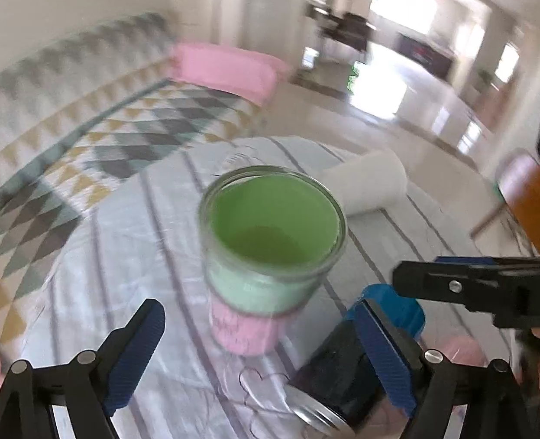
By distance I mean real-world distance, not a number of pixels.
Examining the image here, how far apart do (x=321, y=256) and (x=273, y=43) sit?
2.593 m

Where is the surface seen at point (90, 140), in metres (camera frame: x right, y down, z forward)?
(-0.703, -0.319, 0.848)

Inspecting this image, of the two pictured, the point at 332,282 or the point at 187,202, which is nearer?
the point at 332,282

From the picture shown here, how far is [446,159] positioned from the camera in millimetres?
2032

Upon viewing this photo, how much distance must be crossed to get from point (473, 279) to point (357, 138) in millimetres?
1964

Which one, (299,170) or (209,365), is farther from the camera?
(299,170)

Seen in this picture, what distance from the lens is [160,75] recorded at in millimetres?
1154

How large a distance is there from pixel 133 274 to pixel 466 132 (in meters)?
3.705

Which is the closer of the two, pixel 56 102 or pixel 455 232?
pixel 455 232

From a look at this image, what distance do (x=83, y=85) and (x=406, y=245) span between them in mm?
1204

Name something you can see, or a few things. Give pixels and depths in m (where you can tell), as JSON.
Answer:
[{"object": "white striped cloth", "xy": [160, 377], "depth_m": 0.166}, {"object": "green-and-pink cup", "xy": [270, 255]}, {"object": "pink cushion", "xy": [227, 71], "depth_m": 1.154}, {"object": "sofa", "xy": [60, 125], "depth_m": 0.757}]

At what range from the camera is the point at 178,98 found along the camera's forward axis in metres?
1.105

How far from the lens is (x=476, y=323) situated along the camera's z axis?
22.9cm

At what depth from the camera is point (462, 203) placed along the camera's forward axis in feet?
5.392

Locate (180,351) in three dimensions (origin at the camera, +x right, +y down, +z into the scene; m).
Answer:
(-0.070, 0.103, 0.183)

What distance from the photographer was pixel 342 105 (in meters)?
2.231

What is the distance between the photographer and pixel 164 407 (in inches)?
5.93

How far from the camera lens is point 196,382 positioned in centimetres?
16.9
